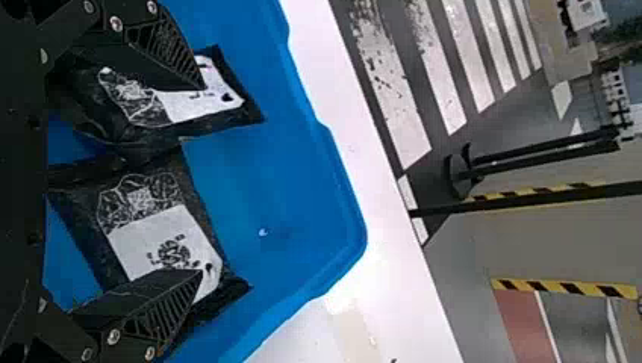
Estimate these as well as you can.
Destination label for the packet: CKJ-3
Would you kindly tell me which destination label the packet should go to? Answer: CKJ-3
Estimate the camera's range to the white label at [217, 99]. Answer: 255 millimetres
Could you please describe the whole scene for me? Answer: Dark gripper fingers reach in from the left over a container holding packets with printed white areas. The container is next to a white surface, and beyond it is a floor with painted stripes and some hazard-striped markings.
Work out how far the white label at [217, 99] is from the surface at [59, 105]. Answer: 99 millimetres
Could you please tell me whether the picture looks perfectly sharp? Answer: No, the image is somewhat soft and low in resolution, though the main items are still recognisable.
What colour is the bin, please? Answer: Bright blue
